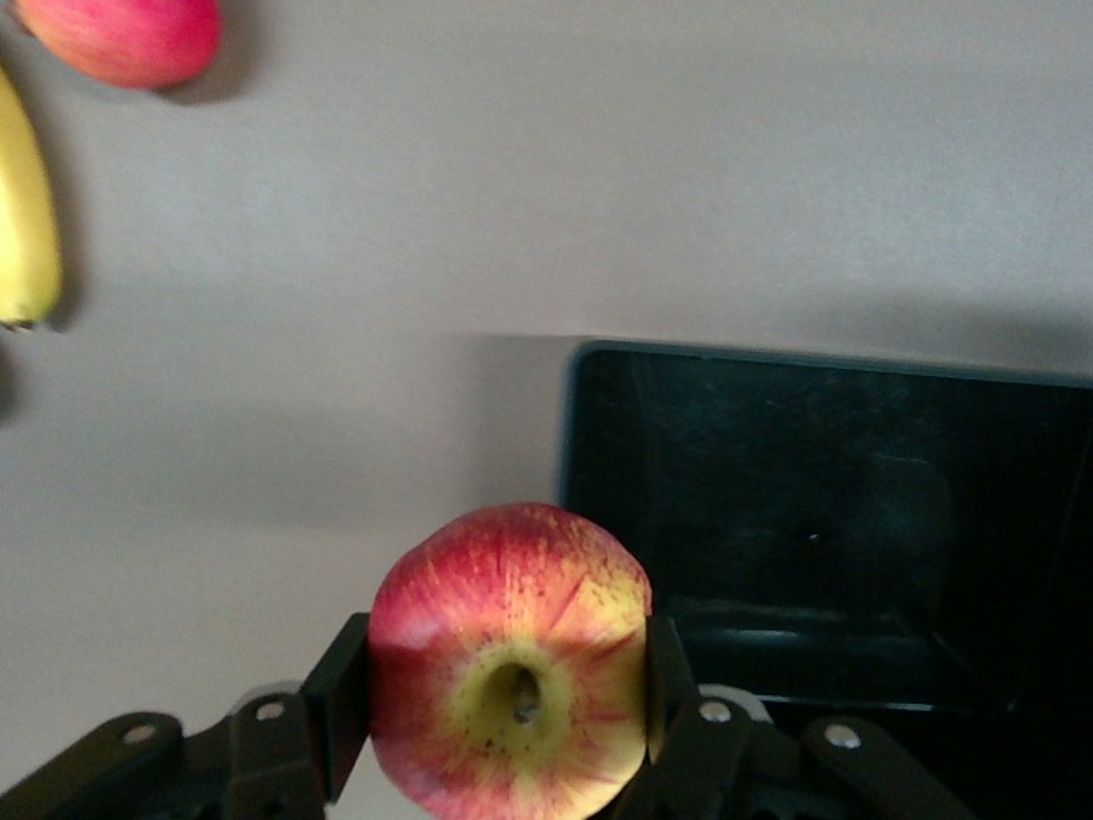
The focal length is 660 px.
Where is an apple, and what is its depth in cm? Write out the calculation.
Pixel: (506, 624)
Edge pixels: (371, 661), (642, 661)
Apparent span = 642 - 371 = 271 px
True span: about 5.8 cm
Depth = focal length * true span / apparent span = 660 * 5.8 / 271 = 14.1 cm
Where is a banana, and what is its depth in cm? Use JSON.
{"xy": [28, 221], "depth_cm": 33.1}
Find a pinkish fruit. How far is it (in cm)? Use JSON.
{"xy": [130, 43], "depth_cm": 28.4}
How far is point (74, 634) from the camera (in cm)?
41.1
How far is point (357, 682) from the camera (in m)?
0.14
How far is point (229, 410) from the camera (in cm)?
37.9
